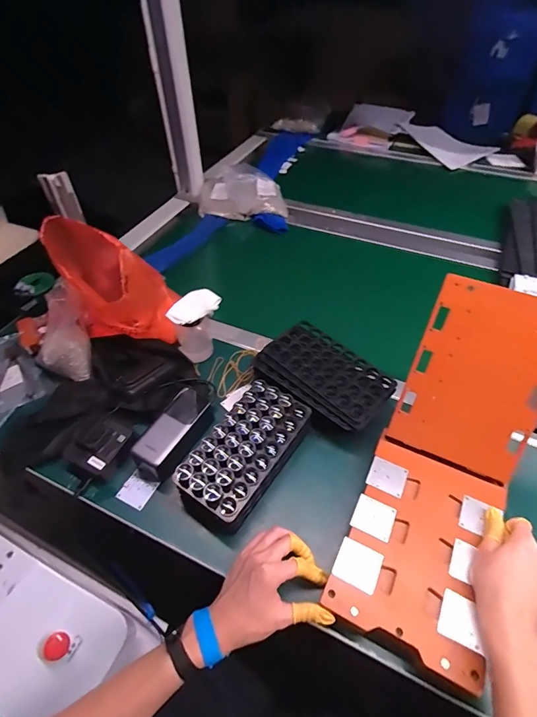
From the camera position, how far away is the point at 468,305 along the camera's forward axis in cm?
48.5

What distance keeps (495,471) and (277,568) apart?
31.0 cm

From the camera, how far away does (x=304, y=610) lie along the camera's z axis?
42.5cm

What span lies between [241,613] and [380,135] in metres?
1.35

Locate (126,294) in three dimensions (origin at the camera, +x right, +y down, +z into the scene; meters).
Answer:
(-0.203, -0.092, 0.547)

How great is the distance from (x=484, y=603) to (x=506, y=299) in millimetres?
339

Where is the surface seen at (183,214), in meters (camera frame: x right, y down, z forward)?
(-0.234, -0.394, 1.050)

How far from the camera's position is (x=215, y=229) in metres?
0.95

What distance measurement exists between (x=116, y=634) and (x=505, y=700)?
1.512 feet

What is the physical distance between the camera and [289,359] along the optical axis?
61.3cm

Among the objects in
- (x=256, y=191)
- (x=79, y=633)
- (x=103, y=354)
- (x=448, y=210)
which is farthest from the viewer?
(x=448, y=210)

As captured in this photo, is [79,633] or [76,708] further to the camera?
[79,633]

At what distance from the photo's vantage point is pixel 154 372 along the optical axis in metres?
0.62

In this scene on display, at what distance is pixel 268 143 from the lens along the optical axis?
125.8 cm

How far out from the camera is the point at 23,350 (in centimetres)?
67.1

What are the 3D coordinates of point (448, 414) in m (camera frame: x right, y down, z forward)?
(0.244, 0.076, 0.520)

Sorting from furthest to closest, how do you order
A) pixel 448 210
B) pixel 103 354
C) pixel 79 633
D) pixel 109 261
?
pixel 448 210 → pixel 109 261 → pixel 103 354 → pixel 79 633

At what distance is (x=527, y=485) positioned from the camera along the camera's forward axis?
1.776 feet

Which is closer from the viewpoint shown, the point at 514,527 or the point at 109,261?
the point at 514,527

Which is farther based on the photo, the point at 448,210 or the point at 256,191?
the point at 448,210

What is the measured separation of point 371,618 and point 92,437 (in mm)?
415

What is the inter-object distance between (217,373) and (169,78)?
696mm

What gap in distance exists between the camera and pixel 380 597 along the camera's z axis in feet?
1.40
